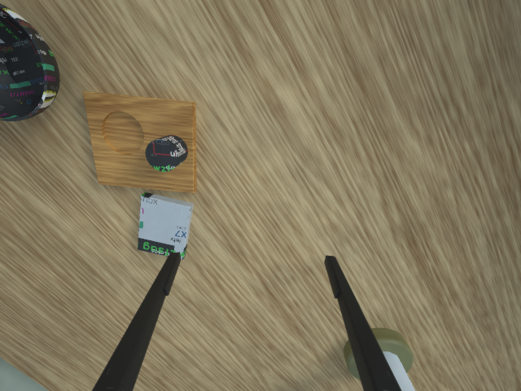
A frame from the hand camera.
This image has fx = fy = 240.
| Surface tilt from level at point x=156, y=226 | 0 degrees |
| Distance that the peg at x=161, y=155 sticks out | 2.7 cm |
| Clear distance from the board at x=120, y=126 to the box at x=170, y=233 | 0.8 cm |
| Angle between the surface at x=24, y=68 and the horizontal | 0 degrees |
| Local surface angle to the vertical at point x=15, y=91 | 43 degrees |
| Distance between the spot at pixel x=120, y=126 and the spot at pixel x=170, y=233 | 12.2 cm |
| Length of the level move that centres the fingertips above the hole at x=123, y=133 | 14.5 cm |
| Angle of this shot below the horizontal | 68 degrees |
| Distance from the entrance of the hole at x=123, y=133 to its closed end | 0.4 cm |
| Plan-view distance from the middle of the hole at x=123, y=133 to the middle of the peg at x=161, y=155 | 5.0 cm |
